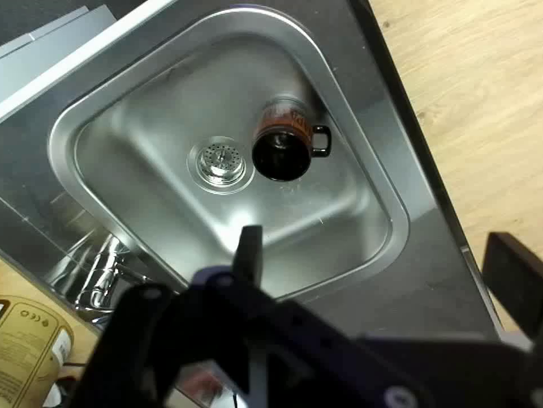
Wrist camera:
[request] How far from the camera would you say the mug near (281, 149) is?
1. 107.0 centimeters 2. 33.1 centimeters 3. 59.5 centimeters 4. 192.5 centimeters
[reply] 3. 59.5 centimeters
[request] Let me know the depth of the steel counter near (427, 271).
1. 101.9 centimeters 2. 67.6 centimeters
[reply] 2. 67.6 centimeters
[request] Depth ordering question: the drain near (221, 164) in front of the sink near (401, 217) relative to the camera?
1. Yes 2. No
[reply] 2. No
[request] Give the 3D distance separating the steel counter near (427, 271) and the drain near (221, 164).
1. 73.5 centimeters 2. 39.5 centimeters 3. 21.3 centimeters 4. 136.5 centimeters
[reply] 2. 39.5 centimeters
[request] In the actual world, the surface at (541, 121) is how far from the mug near (281, 149)?
1. 17.8 centimeters 2. 34.4 centimeters 3. 66.3 centimeters
[reply] 2. 34.4 centimeters
